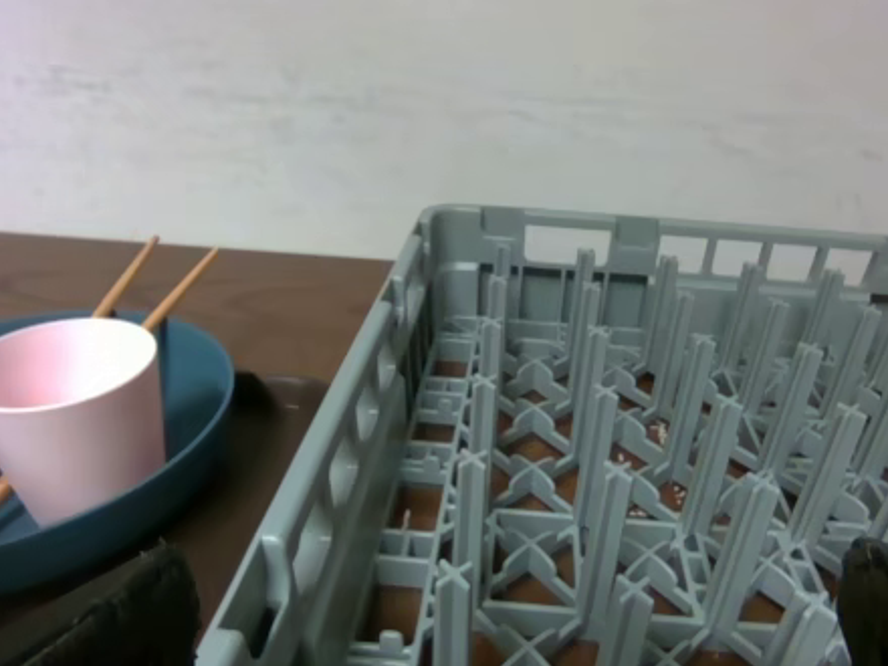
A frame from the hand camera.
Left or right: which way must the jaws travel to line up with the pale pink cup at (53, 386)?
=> left
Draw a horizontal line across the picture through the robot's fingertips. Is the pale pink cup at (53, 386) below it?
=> no
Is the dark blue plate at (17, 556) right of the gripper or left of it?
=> left
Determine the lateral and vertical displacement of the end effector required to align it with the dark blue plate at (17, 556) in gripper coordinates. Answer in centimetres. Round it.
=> 19 left, 10 down
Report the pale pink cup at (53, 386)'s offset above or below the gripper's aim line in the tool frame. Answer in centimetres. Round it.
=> 7 down
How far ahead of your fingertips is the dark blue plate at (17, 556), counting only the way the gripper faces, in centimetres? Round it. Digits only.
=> 12
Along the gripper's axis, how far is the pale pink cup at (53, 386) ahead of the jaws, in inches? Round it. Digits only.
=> 8
